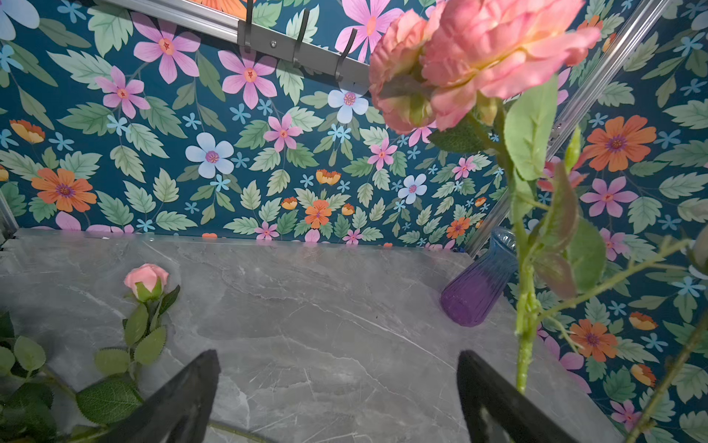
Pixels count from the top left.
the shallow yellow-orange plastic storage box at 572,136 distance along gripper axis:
Not in the image.
Image-frame vertical shift to point the gripper at the frilly pink bloom at 479,57:
Up.
